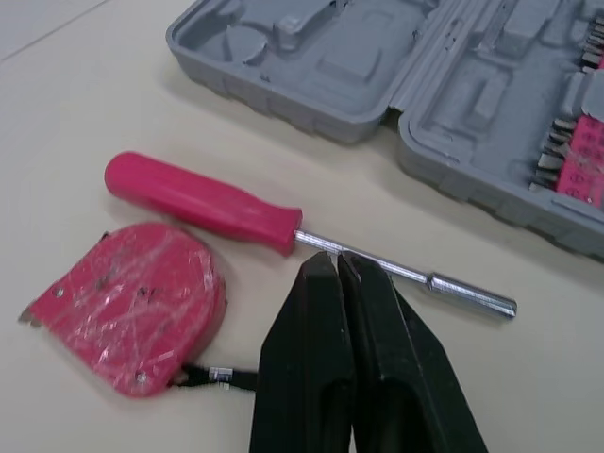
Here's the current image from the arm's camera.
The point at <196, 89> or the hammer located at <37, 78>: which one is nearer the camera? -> no hammer in view
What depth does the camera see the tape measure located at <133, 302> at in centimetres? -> 12.9
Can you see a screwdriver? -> yes
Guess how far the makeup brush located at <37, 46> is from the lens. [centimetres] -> not in the image
